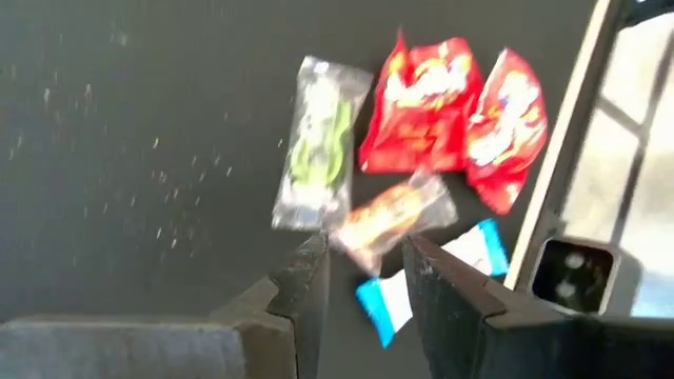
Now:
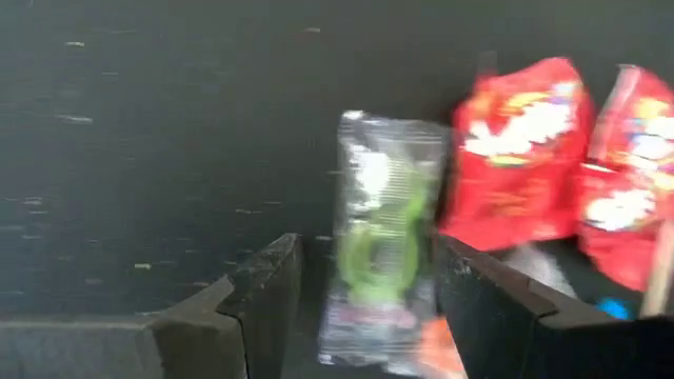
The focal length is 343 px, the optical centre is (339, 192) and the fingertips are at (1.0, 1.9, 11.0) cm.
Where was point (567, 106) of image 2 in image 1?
[461, 72]
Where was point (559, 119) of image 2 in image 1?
[455, 81]
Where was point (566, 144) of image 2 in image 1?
[458, 100]
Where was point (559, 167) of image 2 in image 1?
[453, 117]
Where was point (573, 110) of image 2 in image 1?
[465, 75]
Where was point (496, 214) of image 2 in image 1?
[403, 146]
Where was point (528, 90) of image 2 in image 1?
[435, 57]
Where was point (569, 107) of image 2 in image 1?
[463, 73]
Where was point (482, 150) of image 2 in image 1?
[397, 96]
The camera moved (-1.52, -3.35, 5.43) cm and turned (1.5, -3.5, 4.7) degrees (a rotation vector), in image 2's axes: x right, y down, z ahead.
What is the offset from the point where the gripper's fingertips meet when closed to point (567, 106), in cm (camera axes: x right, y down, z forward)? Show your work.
In image 1: (461, 72)
Lens distortion: small
With the camera's turn undone = (461, 72) rotated by (-1.5, 3.5, -4.7) degrees = (474, 69)
Shift in x = 474 − 567 = -93 px
Pixels from centre = 474 − 339 = 135 px
Depth = (focal length × move right − pixels from centre × move ahead) ÷ shift = (343 × (-1.52) − 135 × 5.43) ÷ (-93) = (-521.36 − 733.05) ÷ (-93) = -1254.41 ÷ (-93) = 13.5 cm
Right of the camera = (x − centre x) × depth ÷ focal length = (567 − 339) × 13.5 ÷ 343 = 9.0 cm
Down from the camera = (y − centre y) × depth ÷ focal length = (106 − 192) × 13.5 ÷ 343 = -3.4 cm
From the fingertips = (right, down, depth) − fingertips = (9.0, -3.4, 13.5) − (1.0, 1.9, 11.0) = (8.0, -5.3, 2.5) cm
Between the fingers? no
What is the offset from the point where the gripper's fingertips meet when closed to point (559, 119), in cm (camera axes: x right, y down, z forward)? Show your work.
In image 1: (455, 81)
Lens distortion: small
With the camera's turn undone = (455, 81) rotated by (-1.5, 3.5, -4.7) degrees = (468, 78)
Shift in x = 468 − 559 = -91 px
Pixels from centre = 468 − 339 = 129 px
Depth = (focal length × move right − pixels from centre × move ahead) ÷ shift = (343 × (-1.52) − 129 × 5.43) ÷ (-91) = (-521.36 − 700.47) ÷ (-91) = -1221.83 ÷ (-91) = 13.4 cm
Right of the camera = (x − centre x) × depth ÷ focal length = (559 − 339) × 13.4 ÷ 343 = 8.6 cm
Down from the camera = (y − centre y) × depth ÷ focal length = (119 − 192) × 13.4 ÷ 343 = -2.9 cm
From the fingertips = (right, down, depth) − fingertips = (8.6, -2.9, 13.4) − (1.0, 1.9, 11.0) = (7.6, -4.8, 2.4) cm
Between the fingers? no
